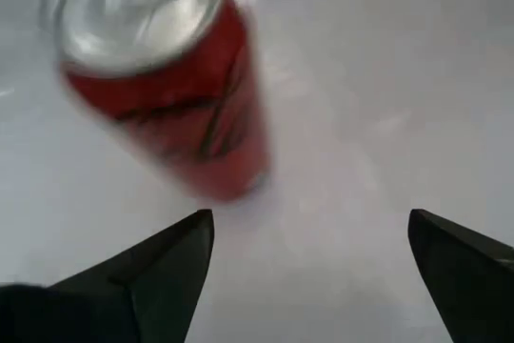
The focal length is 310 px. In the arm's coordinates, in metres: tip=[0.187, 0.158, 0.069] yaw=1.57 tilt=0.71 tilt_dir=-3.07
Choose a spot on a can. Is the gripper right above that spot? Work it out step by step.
Can: at (169, 95)
Going straight down, the gripper lands at: (313, 248)
Gap right in the image ≈ -0.045 m
Gap up in the image ≈ 0.035 m
Image right, in the arm's axes = (cos(yaw), sin(yaw)) = (cos(1.57), sin(1.57)) = (0.001, 1.000)
Image up, in the arm's axes = (-sin(yaw), cos(yaw)) = (-1.000, 0.001)
Move = gap right × image right + gap up × image up = -0.045 × (0.001, 1.000) + 0.035 × (-1.000, 0.001) = (-0.035, -0.045) m
New position = tip + move = (0.187, 0.158) + (-0.035, -0.045) = (0.152, 0.113) m
Distance to move = √((-0.035)² + (-0.045)²) = 0.057 m
Lined up (within 0.02 m)? 0.057 ≥ 0.02, so no
